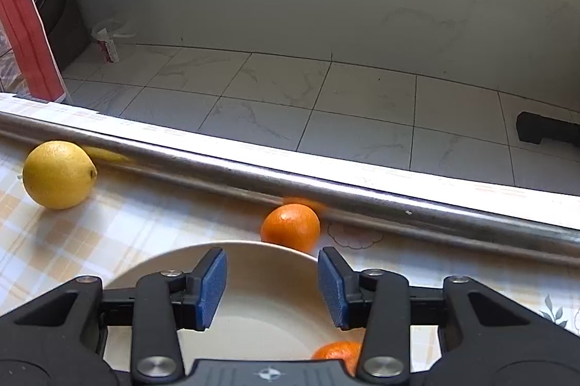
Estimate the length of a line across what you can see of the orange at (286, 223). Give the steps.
Real size ≈ 3.5 cm
Edges: (265, 218), (320, 233)
Size in pixels = √((320 − 265)² + (233 − 218)²) = 57 px
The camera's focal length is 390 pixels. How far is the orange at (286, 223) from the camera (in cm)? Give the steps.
Distance from the camera = focal length × real size / size in pixels = 390 × 3.5 / 57 = 23.9 cm
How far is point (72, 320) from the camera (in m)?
0.067
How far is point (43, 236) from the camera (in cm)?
26.7
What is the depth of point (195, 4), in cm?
130.3
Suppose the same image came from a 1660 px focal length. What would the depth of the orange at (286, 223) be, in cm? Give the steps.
Distance from the camera = focal length × real size / size in pixels = 1660 × 3.5 / 57 = 101.9 cm
